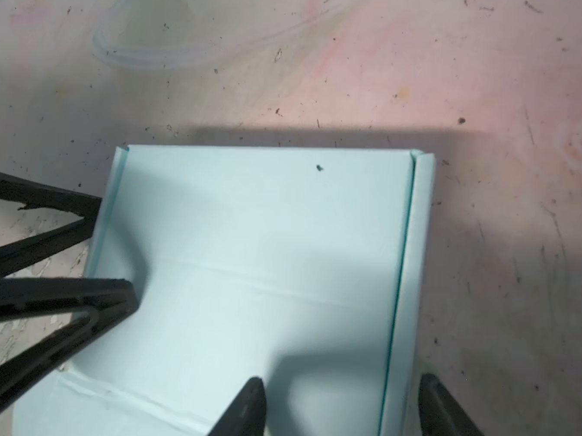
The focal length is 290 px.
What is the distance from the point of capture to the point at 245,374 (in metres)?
0.106

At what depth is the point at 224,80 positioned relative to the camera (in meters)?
0.206

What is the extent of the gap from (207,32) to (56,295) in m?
0.186

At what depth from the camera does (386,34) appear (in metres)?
0.156

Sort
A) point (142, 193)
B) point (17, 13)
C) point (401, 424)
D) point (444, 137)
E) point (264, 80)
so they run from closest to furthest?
point (401, 424)
point (444, 137)
point (142, 193)
point (264, 80)
point (17, 13)

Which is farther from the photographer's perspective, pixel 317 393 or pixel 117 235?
pixel 117 235

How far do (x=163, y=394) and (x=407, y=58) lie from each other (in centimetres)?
18.0

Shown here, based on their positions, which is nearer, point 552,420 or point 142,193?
point 552,420

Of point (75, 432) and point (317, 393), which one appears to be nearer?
point (317, 393)

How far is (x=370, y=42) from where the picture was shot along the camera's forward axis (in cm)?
16.0

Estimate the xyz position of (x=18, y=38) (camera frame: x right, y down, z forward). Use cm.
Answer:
(-27.1, -17.1, 35.5)

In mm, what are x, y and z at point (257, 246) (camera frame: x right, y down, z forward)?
(-11, 11, 115)

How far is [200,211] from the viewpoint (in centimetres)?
13.2

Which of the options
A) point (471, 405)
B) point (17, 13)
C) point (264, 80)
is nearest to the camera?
point (471, 405)

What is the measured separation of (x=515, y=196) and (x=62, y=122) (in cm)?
33.7

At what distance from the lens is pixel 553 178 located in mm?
105

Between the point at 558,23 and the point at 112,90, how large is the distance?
29.7cm

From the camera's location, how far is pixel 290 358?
99 millimetres

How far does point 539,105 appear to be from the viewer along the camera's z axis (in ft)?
0.371

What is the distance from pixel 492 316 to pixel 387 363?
56 millimetres

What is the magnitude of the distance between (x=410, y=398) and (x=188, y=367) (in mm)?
89

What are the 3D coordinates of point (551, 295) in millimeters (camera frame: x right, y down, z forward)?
(101, 28, 98)

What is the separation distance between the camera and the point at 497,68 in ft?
0.408
